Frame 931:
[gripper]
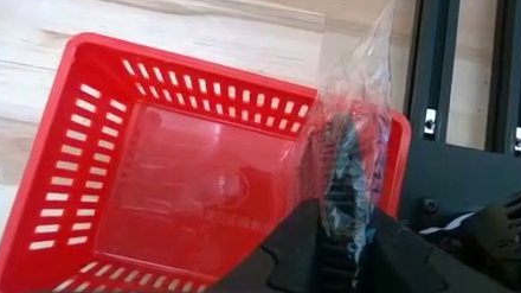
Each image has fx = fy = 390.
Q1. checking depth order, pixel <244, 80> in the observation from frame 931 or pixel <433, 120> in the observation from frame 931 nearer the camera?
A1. pixel <244, 80> in the observation from frame 931

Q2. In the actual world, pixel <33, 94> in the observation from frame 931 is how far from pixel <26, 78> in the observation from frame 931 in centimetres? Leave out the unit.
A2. 1.0

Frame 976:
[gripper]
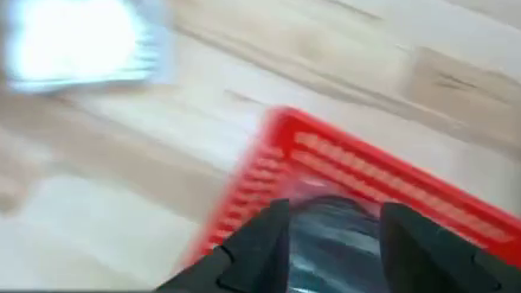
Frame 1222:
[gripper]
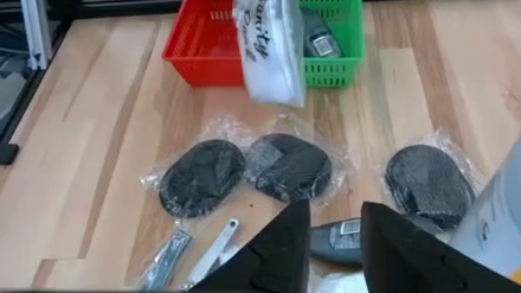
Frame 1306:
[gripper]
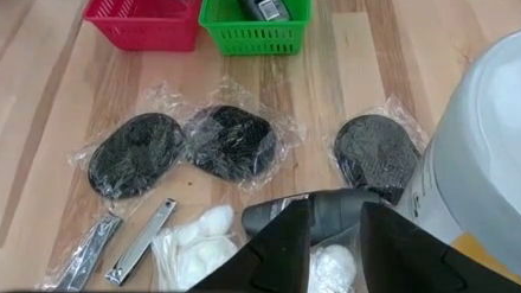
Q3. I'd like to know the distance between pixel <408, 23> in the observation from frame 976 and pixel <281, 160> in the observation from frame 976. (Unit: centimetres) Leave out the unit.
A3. 15.0

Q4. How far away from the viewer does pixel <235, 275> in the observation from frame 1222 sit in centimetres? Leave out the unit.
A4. 6.4

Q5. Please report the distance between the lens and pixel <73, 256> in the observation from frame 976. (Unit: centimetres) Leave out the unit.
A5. 24.1

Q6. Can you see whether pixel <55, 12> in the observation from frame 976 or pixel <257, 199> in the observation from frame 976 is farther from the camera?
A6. pixel <55, 12> in the observation from frame 976

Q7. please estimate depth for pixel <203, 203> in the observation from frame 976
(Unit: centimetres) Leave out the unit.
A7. 24.5

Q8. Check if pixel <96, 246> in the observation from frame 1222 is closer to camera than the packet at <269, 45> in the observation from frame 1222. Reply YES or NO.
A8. NO.

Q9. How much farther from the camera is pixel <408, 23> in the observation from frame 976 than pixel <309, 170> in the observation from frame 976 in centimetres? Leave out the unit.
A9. 4.4

